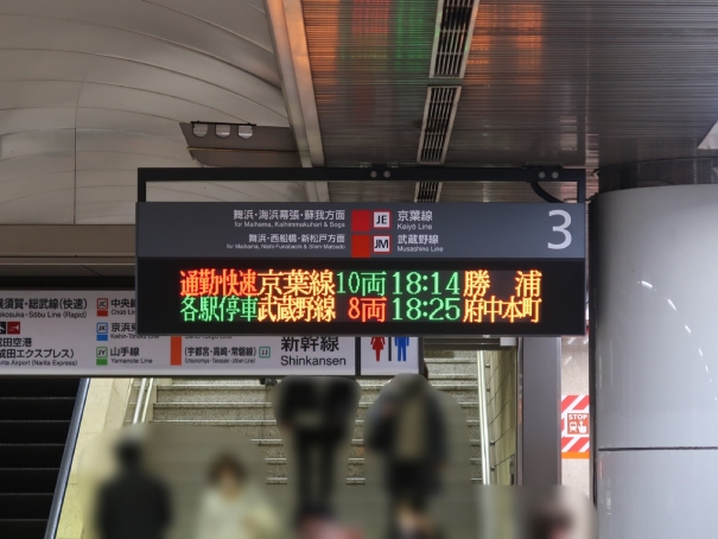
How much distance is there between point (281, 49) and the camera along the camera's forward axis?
9.02 metres

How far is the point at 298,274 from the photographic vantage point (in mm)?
11562

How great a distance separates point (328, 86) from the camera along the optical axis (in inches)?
395

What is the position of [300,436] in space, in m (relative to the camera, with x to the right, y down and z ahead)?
(-0.15, 0.43, 6.18)

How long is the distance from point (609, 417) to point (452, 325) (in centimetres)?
105

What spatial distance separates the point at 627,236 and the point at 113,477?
269 inches

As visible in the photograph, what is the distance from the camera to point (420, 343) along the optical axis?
18.2 meters

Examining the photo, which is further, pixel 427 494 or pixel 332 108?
pixel 332 108

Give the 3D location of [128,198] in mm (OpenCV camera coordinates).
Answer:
(-1614, -495, 16635)

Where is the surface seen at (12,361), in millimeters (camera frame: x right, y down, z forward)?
(-2623, 696, 17970)

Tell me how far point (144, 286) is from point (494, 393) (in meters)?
16.2

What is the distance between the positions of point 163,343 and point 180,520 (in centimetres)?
1273

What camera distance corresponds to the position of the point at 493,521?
553cm

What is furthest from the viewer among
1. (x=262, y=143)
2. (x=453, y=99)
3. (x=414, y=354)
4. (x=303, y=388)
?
(x=414, y=354)

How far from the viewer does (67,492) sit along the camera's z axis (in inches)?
882

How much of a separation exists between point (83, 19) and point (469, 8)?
12.5 feet

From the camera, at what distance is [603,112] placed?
10.8 meters

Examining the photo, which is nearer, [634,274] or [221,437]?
[221,437]

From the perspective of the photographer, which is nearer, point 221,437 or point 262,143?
point 221,437

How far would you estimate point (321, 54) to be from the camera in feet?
30.4

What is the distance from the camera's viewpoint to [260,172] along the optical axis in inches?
465

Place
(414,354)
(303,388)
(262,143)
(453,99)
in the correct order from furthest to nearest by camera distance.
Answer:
(414,354), (262,143), (453,99), (303,388)

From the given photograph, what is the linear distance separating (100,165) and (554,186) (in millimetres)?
3425
